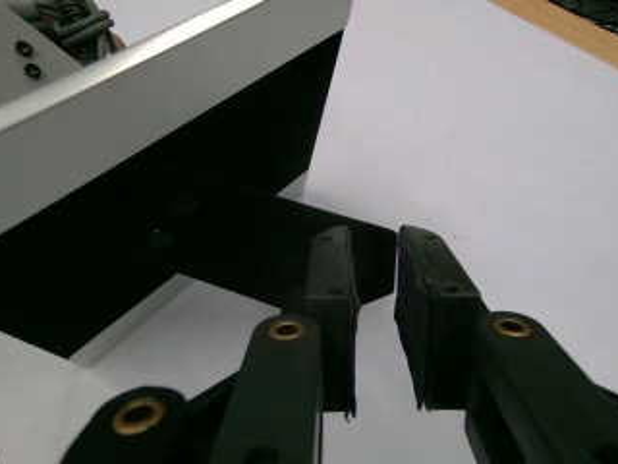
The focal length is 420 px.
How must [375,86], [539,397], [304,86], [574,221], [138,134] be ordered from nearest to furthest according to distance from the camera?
[539,397]
[138,134]
[304,86]
[574,221]
[375,86]

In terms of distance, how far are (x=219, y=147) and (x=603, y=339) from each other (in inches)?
8.87

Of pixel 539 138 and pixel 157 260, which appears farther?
pixel 539 138

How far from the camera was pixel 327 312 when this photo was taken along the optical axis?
7.6 cm

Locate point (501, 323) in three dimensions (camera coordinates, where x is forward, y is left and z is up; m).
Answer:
(0.069, -0.033, -0.016)

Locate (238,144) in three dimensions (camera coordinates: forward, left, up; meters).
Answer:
(0.179, 0.029, 0.037)

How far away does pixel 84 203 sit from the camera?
0.458ft

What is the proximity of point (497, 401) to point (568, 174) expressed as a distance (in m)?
0.284

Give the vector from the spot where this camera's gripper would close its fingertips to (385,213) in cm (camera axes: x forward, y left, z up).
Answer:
(15.9, -3.3, 1.8)

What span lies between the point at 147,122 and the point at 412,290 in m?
0.097

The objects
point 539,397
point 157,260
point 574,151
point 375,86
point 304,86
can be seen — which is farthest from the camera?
point 375,86

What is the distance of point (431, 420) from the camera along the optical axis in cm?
19.9

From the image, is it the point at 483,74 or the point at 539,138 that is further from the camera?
the point at 483,74

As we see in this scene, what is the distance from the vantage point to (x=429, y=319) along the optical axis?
0.075m

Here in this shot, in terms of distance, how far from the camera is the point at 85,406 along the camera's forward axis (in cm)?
20.9

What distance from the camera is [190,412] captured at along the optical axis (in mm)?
62

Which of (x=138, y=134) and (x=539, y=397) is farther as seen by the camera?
(x=138, y=134)

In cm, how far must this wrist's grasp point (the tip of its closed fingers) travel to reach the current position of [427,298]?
3.7

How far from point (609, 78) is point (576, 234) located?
0.623ft

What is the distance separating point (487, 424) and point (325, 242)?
0.051 meters

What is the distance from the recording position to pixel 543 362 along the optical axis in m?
0.059

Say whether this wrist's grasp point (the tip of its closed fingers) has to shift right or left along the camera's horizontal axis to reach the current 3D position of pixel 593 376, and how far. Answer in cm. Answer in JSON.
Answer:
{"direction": "right", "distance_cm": 13.3}

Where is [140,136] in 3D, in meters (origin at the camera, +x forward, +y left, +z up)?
(0.135, 0.052, 0.030)

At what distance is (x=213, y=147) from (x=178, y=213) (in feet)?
0.097

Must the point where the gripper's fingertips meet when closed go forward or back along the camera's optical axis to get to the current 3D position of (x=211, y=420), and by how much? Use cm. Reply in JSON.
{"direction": "back", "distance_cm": 4.7}

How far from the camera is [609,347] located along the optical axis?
0.217 meters

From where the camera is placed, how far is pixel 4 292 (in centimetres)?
14.3
